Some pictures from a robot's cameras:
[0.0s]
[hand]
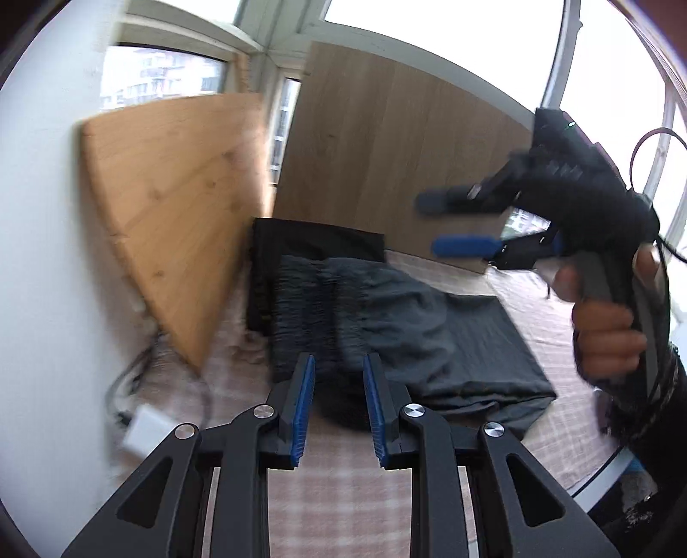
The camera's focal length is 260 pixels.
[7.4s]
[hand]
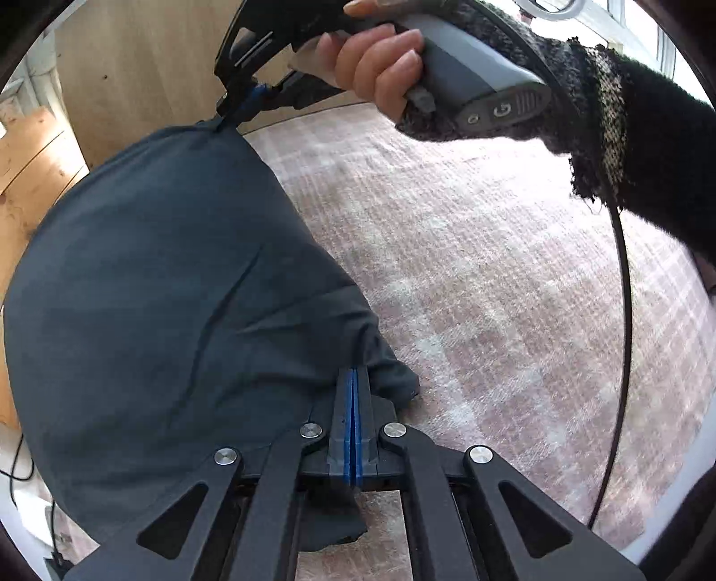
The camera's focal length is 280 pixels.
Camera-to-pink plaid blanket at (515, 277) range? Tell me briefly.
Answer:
The pink plaid blanket at (515, 277) sits about 0.150 meters away.
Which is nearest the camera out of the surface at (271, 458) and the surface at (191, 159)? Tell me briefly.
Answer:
Looks like the surface at (271, 458).
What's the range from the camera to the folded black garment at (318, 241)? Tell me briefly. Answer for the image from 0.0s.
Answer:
I'd say 0.445 meters.
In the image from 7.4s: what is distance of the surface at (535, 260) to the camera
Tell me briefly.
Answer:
Around 0.155 meters.
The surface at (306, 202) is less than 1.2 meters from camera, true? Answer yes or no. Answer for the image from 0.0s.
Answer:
Yes.
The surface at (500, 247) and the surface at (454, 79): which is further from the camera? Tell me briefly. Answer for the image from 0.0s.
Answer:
Probably the surface at (454, 79).
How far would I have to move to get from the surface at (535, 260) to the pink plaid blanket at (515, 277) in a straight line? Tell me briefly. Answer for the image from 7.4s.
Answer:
I'd say 0.026 meters.
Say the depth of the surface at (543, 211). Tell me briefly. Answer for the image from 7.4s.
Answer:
About 0.179 meters from the camera.
